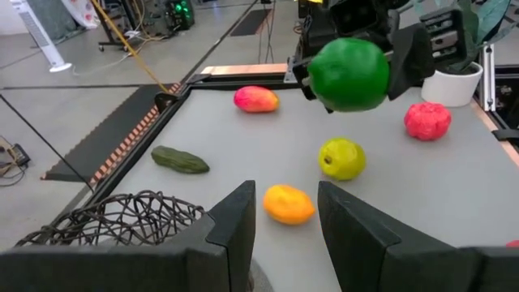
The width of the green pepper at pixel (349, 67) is 7 centimetres.
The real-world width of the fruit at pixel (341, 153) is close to 7 centimetres.
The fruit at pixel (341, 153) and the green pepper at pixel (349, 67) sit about 21 centimetres from each other.
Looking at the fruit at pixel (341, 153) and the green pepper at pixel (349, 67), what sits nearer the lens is the green pepper.
